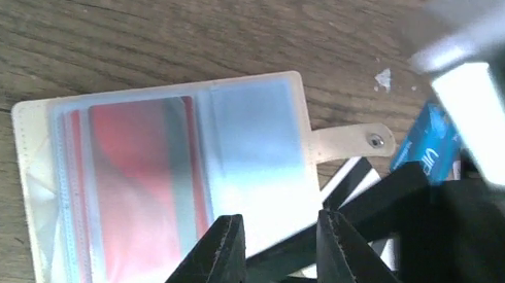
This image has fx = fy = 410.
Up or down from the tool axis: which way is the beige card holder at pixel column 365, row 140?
Down.
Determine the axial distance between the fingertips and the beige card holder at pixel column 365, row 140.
About 15.1 cm.
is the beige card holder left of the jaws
Nope
